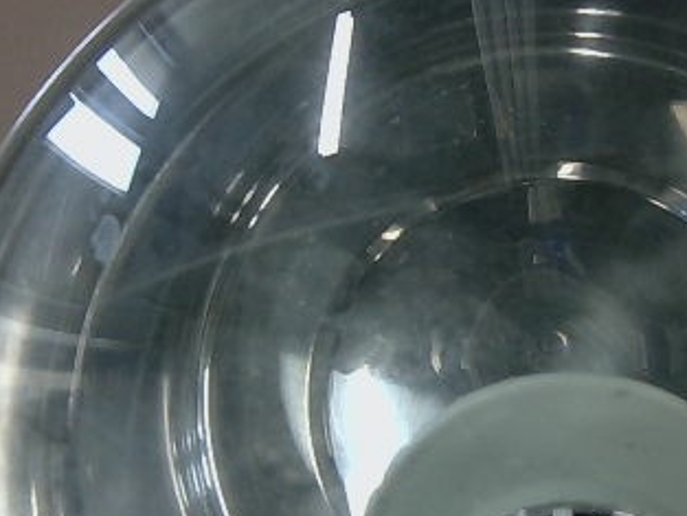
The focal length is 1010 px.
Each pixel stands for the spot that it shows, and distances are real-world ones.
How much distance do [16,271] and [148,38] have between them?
5.0 centimetres

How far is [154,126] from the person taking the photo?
0.20 metres

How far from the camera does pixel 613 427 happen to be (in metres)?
0.14

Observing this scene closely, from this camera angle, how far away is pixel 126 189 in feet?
0.69

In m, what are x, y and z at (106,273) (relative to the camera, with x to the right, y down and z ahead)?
(-0.047, 0.003, 0.215)

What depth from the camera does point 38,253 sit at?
0.665 feet

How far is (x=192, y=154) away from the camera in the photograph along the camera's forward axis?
0.21 m

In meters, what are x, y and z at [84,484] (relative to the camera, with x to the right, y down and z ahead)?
(-0.053, 0.047, 0.220)

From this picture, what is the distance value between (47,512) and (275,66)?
0.10 metres

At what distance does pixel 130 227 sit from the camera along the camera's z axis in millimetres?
214

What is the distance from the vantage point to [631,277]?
0.803 ft

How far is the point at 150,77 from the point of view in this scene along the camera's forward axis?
19.8cm

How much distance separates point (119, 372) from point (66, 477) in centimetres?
2.4

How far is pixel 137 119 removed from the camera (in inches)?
7.96

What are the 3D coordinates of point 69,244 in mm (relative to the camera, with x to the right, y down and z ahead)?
(-52, -2, 206)
